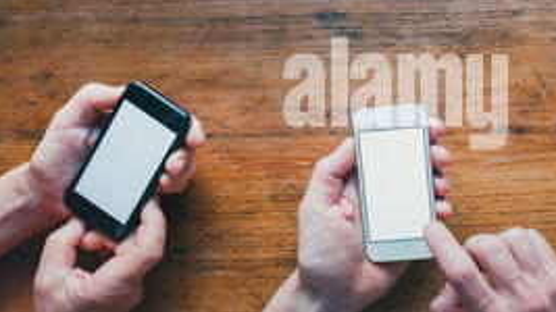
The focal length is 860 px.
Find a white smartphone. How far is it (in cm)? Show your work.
Location: (394, 182)
Opposite edges: (390, 107), (398, 261)
Apparent span = √((398 − 390)² + (261 − 107)²) = 154 px
Real span ≈ 12.2 cm
Distance from the camera = focal length × real span / apparent span = 860 × 12.2 / 154 = 68.1 cm
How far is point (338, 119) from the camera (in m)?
0.708
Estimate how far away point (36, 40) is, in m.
0.726
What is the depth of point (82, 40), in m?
0.723
